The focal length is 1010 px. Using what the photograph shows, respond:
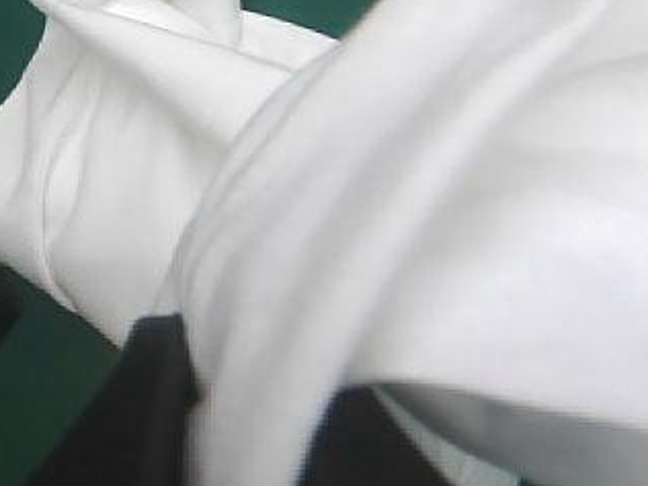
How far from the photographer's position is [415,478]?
8.7cm

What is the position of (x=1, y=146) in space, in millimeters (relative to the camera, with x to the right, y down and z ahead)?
(-137, -40, 417)

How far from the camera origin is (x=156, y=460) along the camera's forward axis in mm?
88

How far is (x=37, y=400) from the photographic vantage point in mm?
433

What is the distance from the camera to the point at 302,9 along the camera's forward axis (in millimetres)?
407

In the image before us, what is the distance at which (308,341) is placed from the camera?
0.111 m

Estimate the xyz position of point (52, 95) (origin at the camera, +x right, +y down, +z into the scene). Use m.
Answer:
(-0.114, -0.061, 0.414)

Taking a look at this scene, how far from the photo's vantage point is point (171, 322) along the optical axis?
11.6cm

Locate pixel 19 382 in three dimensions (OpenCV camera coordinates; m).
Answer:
(-0.132, 0.061, 0.439)

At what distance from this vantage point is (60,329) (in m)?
0.434

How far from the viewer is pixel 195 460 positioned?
10.4 centimetres

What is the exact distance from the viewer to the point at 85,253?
0.375 m
